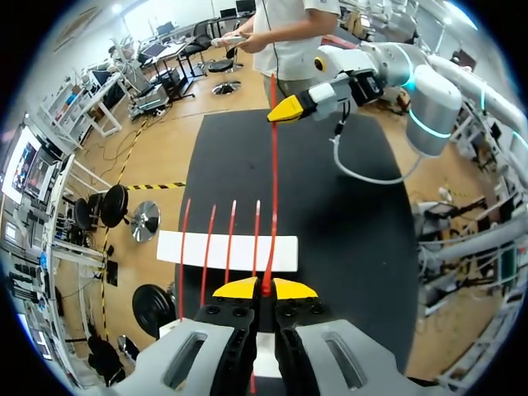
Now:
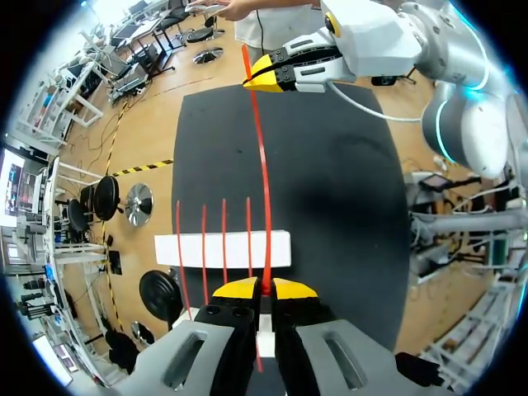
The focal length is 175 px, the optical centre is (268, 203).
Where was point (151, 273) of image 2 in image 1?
[147, 286]
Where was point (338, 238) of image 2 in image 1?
[346, 256]
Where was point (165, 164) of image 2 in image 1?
[176, 186]
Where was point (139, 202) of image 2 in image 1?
[146, 219]
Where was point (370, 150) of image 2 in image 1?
[376, 172]
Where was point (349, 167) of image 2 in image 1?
[356, 187]
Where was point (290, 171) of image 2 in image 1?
[300, 188]
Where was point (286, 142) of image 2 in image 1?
[297, 162]
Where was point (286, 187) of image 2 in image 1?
[295, 203]
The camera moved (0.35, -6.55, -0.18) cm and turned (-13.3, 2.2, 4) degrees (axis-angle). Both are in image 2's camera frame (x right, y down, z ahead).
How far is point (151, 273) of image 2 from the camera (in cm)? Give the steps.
Same point in image 1: (147, 286)
Lens distortion: too large to triangulate
Depth ≈ 75.9 cm
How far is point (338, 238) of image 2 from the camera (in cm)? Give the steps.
Same point in image 1: (346, 256)
Lens distortion: too large to triangulate
Depth ≈ 40.8 cm
